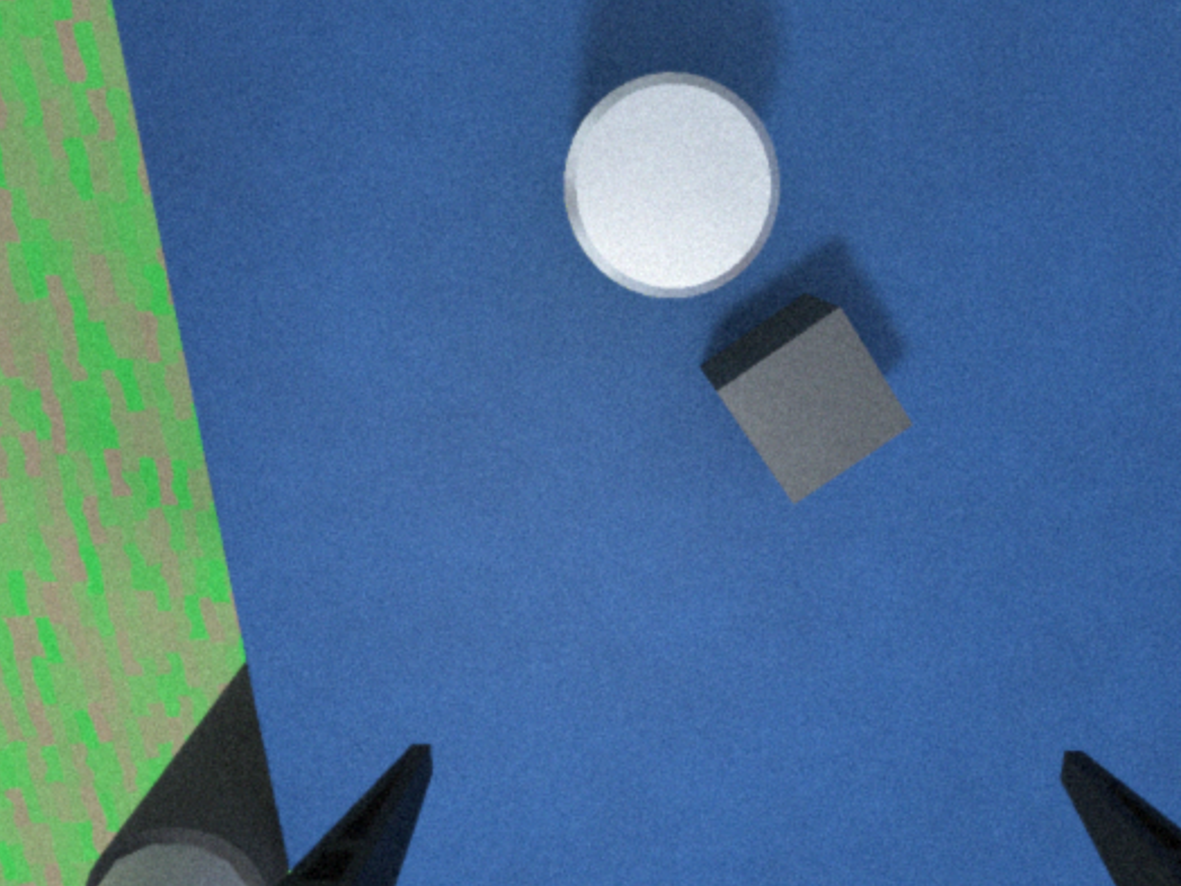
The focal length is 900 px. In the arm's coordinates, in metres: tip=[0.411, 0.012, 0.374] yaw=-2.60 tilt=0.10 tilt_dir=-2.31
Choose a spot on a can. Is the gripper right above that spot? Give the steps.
Can: pixel (672, 185)
Spot straight below the gripper: (628, 353)
Offset right in the image ≈ 0.010 m
Offset up in the image ≈ 0.075 m
Image right, in the arm's axes = (cos(yaw), sin(yaw)) = (cos(-2.60), sin(-2.60)) = (-0.857, -0.516)
Image up, in the arm's axes = (-sin(yaw), cos(yaw)) = (0.516, -0.857)
Move = offset right × image right + offset up × image up = 0.010 × (-0.857, -0.516) + 0.075 × (0.516, -0.857) = (0.030, -0.069) m
Goal = tip + move = (0.411, 0.012) + (0.030, -0.069) = (0.441, -0.057) m
Distance to move = √(0.030² + (-0.069)²) = 0.075 m
Lined up (within 0.02 m)? 0.075 ≥ 0.02, so no
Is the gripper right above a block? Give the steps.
Block: pixel (807, 395)
Spot straight below the gripper: (628, 353)
Offset right in the image ≈ 0.073 m
Offset up in the image ≈ -0.007 m
Image right, in the arm's axes = (cos(yaw), sin(yaw)) = (cos(-2.60), sin(-2.60)) = (-0.857, -0.516)
Image up, in the arm's axes = (-sin(yaw), cos(yaw)) = (0.516, -0.857)
Move = offset right × image right + offset up × image up = 0.073 × (-0.857, -0.516) + (-0.007) × (0.516, -0.857) = (-0.066, -0.032) m
Goal = tip + move = (0.411, 0.012) + (-0.066, -0.032) = (0.345, -0.020) m
Distance to move = √((-0.066)² + (-0.032)²) = 0.073 m
Lined up (within 0.02 m)? 0.073 ≥ 0.02, so no
